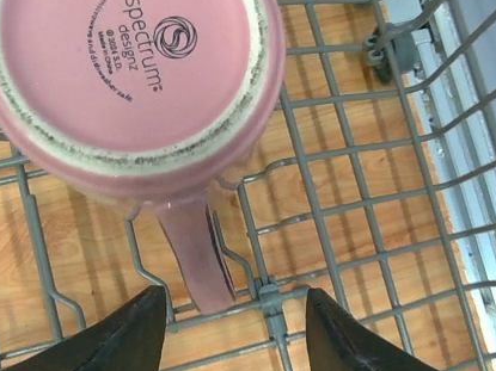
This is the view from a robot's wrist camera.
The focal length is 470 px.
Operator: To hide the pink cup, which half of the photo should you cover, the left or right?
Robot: Left.
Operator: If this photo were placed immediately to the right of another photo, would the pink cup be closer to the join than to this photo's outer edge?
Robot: Yes.
